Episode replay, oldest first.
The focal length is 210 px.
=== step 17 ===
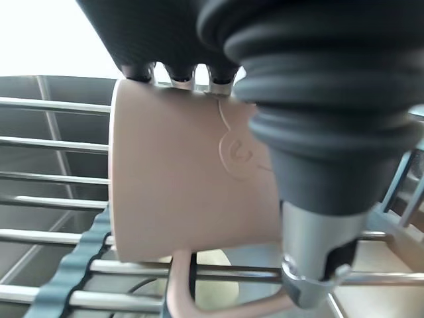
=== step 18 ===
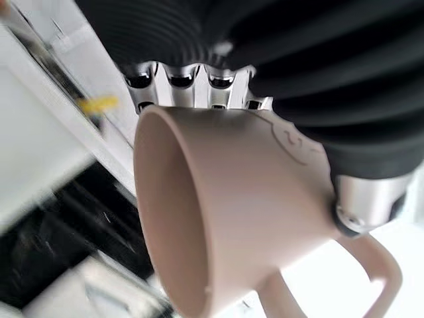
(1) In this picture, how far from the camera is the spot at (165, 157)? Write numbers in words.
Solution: fourteen centimetres
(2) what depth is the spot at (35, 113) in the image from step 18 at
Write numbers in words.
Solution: fifty-six centimetres
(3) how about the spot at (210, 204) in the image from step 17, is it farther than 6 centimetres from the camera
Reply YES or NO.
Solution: YES
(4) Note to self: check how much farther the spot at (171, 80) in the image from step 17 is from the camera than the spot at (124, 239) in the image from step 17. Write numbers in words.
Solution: three centimetres
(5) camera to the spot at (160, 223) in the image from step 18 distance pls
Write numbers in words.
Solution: fourteen centimetres
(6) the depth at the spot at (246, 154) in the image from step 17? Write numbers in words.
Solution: ten centimetres
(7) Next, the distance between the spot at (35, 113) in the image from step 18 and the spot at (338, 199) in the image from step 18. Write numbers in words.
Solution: seventy-three centimetres
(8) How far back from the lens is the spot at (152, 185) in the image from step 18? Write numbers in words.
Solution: fourteen centimetres
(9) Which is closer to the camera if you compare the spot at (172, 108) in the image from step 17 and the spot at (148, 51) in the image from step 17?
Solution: the spot at (148, 51) in the image from step 17
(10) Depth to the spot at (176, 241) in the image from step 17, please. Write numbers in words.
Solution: ten centimetres
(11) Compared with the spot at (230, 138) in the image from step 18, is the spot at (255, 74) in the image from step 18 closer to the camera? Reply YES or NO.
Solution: YES
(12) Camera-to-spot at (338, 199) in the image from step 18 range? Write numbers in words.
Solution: eight centimetres
